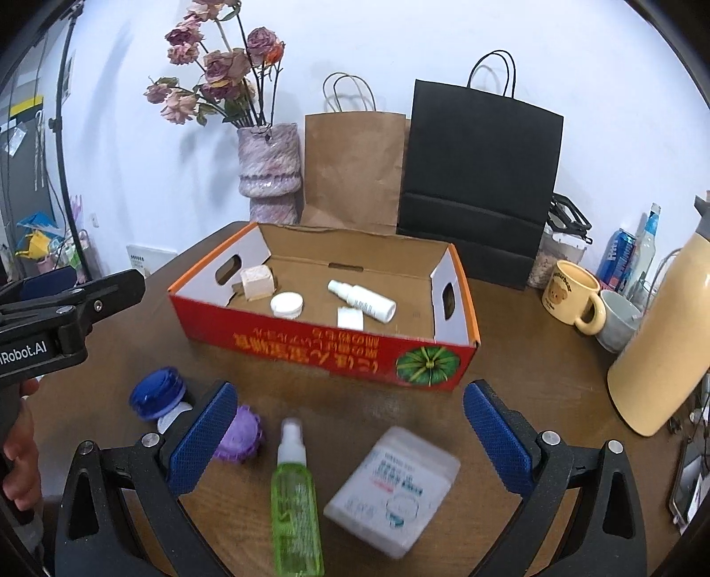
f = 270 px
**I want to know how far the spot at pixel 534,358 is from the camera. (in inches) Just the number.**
11.6

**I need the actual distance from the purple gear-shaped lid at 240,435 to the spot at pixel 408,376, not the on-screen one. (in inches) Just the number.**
6.4

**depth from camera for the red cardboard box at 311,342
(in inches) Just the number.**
9.7

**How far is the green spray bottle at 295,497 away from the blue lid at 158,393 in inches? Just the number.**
6.1

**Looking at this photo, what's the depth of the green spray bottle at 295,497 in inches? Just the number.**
5.7

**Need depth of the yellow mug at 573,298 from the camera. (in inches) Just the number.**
13.0

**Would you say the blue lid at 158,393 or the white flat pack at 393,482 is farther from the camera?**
blue lid

